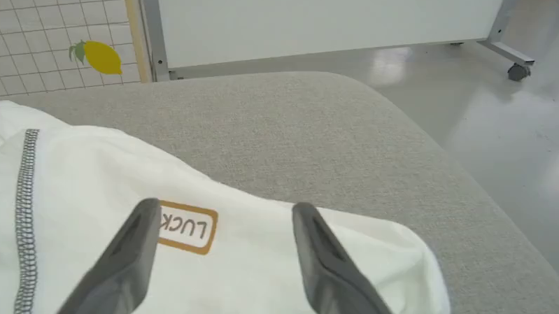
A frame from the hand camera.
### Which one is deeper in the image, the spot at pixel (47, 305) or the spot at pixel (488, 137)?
The spot at pixel (488, 137).

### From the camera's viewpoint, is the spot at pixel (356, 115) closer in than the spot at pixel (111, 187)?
Nope.

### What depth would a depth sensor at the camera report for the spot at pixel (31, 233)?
139 mm.

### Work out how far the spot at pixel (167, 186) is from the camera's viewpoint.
162 mm.

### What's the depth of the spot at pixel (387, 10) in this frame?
1162 mm.

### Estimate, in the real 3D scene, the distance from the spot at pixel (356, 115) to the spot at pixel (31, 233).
301 mm.

